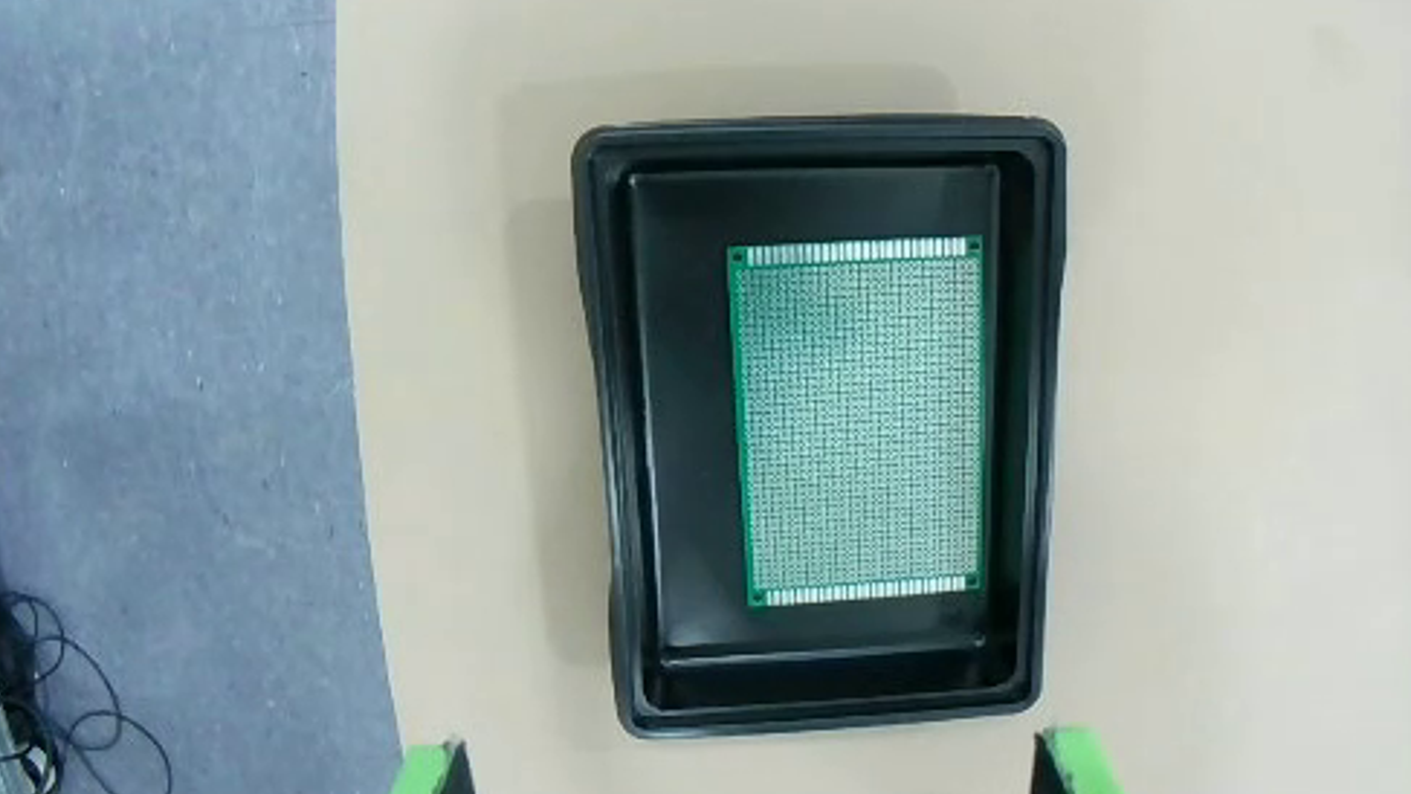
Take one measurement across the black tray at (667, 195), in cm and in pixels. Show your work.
True size ≈ 13.0 cm
Opposite edges: (604, 432), (1050, 414)
Size in the image = √((1050 − 604)² + (432 − 414)²) = 446 px
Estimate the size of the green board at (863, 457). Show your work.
True size ≈ 11.9 cm
Opposite edges: (854, 240), (870, 599)
Size in the image = √((870 − 854)² + (599 − 240)²) = 359 px
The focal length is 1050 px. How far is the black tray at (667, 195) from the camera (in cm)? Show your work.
Distance from the camera = focal length × true size / size in the image = 1050 × 13.0 / 446 = 30.6 cm
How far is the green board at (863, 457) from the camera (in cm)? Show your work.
Distance from the camera = focal length × true size / size in the image = 1050 × 11.9 / 359 = 34.8 cm
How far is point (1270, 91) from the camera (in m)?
0.310
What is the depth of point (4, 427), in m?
1.167
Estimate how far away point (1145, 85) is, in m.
0.307
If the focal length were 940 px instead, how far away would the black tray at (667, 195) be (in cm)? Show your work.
Distance from the camera = focal length × true size / size in the image = 940 × 13.0 / 446 = 27.4 cm
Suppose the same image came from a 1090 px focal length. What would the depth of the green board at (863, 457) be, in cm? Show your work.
Distance from the camera = focal length × true size / size in the image = 1090 × 11.9 / 359 = 36.1 cm
